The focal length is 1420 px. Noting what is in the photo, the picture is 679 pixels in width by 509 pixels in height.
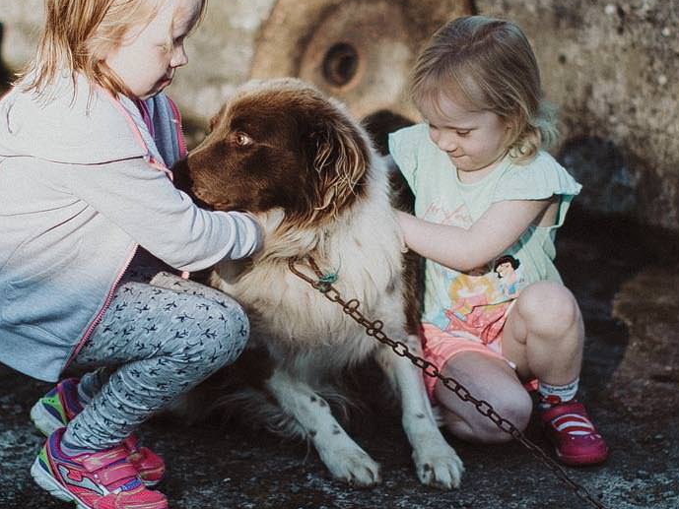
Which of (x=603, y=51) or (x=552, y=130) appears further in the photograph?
(x=603, y=51)

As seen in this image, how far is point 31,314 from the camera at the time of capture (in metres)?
3.22

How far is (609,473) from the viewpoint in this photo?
3.61m

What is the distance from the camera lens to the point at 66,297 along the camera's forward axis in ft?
10.5

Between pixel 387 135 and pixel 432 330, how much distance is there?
3.32ft

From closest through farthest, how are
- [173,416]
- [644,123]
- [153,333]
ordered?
[153,333], [173,416], [644,123]

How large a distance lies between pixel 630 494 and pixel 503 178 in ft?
2.74

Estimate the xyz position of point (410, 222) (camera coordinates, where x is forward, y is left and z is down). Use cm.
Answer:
(360, -18, -8)

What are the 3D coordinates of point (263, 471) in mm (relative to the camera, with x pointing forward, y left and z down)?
(3578, 189, 538)

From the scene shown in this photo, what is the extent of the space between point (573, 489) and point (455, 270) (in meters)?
0.65

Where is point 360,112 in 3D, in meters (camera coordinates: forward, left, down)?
(5.14, -0.08, -0.52)

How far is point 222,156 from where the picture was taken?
3.30 meters

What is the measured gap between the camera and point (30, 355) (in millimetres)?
3263

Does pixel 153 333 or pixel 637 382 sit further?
pixel 637 382

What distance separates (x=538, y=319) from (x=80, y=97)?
4.28 feet

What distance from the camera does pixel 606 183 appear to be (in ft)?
16.8

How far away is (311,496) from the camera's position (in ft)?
11.3

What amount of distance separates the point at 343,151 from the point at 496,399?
2.53 feet

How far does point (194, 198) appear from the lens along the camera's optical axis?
10.9ft

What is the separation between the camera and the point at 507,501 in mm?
3460

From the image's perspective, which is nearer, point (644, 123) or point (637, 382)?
point (637, 382)

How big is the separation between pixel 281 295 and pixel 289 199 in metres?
0.28

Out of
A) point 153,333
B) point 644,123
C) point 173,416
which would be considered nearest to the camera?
point 153,333
